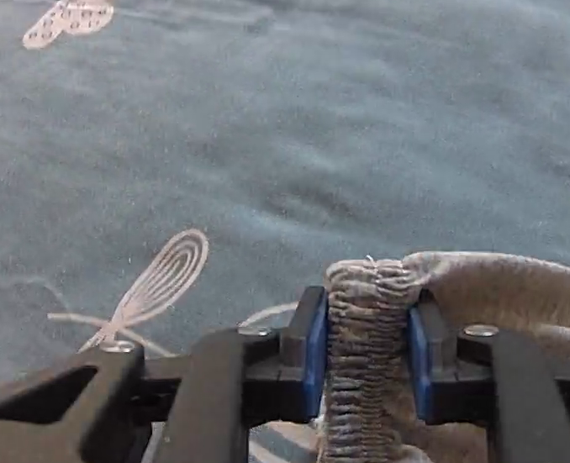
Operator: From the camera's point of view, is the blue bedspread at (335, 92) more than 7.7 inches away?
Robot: Yes
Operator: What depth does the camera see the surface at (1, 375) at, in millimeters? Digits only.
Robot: 304
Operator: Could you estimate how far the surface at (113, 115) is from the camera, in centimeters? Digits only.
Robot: 40
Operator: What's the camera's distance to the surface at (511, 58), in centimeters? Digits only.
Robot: 39
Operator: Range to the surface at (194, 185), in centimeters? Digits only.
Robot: 36
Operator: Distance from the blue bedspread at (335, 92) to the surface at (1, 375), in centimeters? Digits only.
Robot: 26
